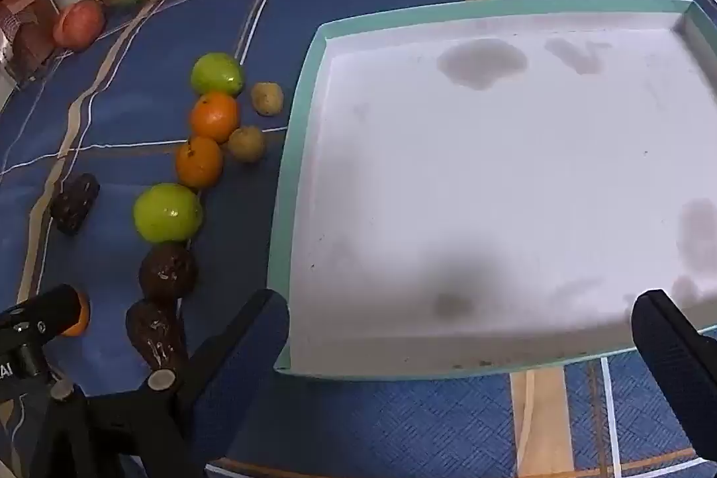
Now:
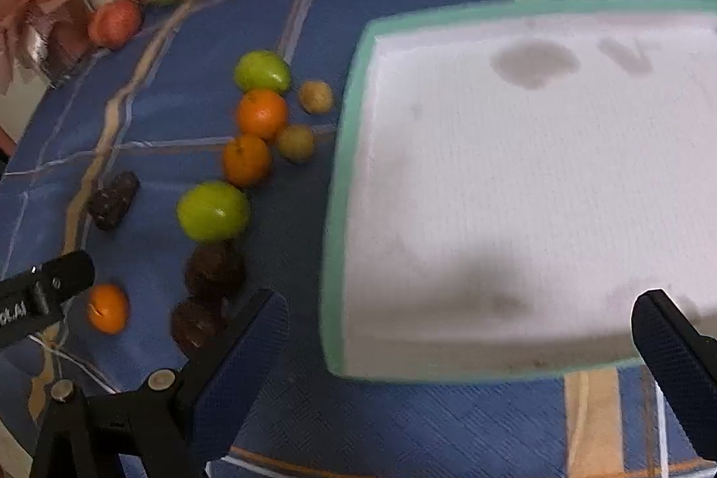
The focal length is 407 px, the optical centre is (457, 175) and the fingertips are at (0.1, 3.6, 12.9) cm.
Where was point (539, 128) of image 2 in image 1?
[486, 129]
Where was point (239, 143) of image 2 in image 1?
[192, 146]
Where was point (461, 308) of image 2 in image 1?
[406, 307]
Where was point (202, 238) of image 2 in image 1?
[157, 239]
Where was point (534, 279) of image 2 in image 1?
[478, 278]
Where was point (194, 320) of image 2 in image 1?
[148, 321]
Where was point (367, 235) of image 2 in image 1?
[314, 235]
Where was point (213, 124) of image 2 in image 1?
[168, 127]
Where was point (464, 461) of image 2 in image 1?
[412, 460]
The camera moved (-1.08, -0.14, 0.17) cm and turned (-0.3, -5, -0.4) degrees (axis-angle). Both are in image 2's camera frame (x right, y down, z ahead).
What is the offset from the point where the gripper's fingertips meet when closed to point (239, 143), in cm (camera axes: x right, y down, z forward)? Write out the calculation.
Match in image 1: (192, 146)
Lens distortion: too large to triangulate
Depth ~ 23.6 cm
Right of the camera ~ -14.1 cm
Down from the camera ~ -2.1 cm
From the fingertips = (right, down, depth) - fingertips = (-14.1, -2.1, 23.6) - (0.1, 3.6, 12.9) = (-14.2, -5.7, 10.7) cm
Between the fingers? no
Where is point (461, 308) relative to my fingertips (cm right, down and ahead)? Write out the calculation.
Match in image 1: (406, 307)
Lens distortion: too large to triangulate
Depth ~ 19.0 cm
Right of the camera ~ 0.2 cm
Down from the camera ~ 6.5 cm
From the fingertips = (right, down, depth) - fingertips = (0.2, 6.5, 19.0) - (0.1, 3.6, 12.9) = (0.1, 2.9, 6.1) cm
Between the fingers? no
